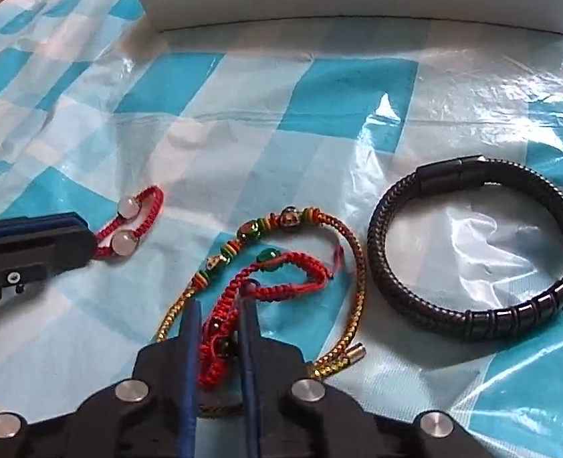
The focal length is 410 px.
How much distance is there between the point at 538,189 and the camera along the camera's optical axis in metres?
0.13

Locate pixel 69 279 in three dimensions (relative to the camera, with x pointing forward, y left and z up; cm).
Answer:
(15.0, 8.5, -2.1)

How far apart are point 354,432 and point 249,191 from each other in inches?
4.60

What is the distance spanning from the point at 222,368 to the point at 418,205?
91 mm

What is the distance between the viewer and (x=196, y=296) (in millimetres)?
147

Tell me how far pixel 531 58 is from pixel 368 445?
19.6cm

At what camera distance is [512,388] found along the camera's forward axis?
0.313 ft

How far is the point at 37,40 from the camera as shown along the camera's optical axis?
1.025 ft

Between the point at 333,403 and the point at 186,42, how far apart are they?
0.811 ft

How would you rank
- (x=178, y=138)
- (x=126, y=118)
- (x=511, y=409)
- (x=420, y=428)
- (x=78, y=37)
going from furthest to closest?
(x=78, y=37), (x=126, y=118), (x=178, y=138), (x=511, y=409), (x=420, y=428)

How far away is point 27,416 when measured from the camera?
4.06 inches

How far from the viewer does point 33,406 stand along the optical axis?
0.11 m

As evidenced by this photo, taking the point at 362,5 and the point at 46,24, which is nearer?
the point at 362,5

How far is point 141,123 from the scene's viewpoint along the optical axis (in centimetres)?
21.4

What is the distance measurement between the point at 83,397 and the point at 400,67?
0.20 meters

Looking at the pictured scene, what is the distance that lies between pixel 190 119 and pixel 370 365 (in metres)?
0.15

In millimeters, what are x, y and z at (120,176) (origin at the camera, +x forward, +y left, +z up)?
(194, 80, 26)

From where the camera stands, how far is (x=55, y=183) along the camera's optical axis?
0.19 m

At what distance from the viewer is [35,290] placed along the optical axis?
143 mm

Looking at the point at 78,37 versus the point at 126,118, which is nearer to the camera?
the point at 126,118

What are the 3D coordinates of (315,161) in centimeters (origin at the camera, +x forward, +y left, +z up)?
(17.0, -1.4, 2.8)

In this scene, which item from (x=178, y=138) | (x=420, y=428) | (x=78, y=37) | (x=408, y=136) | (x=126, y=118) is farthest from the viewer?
(x=78, y=37)

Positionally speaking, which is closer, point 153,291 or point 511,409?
point 511,409
